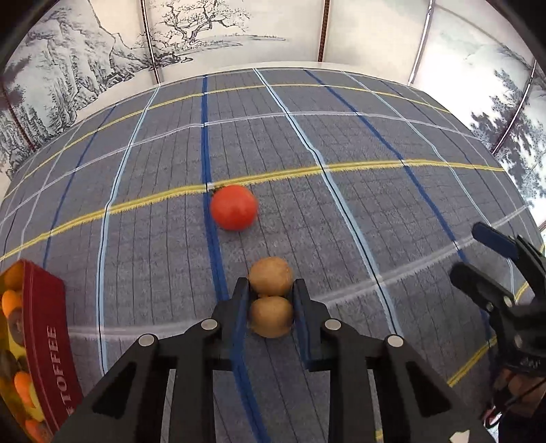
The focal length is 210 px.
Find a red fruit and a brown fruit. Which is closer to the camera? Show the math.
Red fruit: pixel (234, 207), depth ≈ 13.0 cm
Brown fruit: pixel (270, 276), depth ≈ 11.0 cm
Compare the depths: 11.0 < 13.0
Answer: brown fruit
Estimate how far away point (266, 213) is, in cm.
15.6
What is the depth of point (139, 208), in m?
0.157
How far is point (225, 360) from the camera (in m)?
0.064
